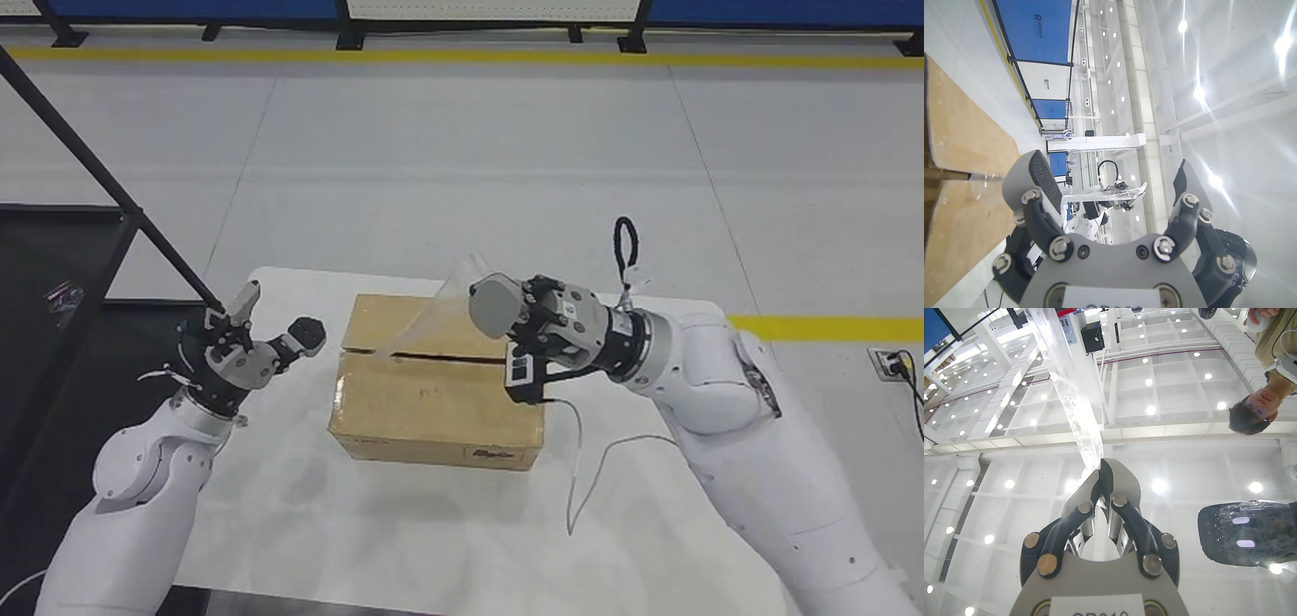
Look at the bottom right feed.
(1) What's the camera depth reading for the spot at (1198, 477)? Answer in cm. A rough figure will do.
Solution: 314
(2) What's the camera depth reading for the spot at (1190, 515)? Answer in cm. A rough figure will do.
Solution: 287
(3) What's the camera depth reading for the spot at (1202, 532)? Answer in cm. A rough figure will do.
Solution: 37
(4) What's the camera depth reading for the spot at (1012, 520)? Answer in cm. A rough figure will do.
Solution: 362
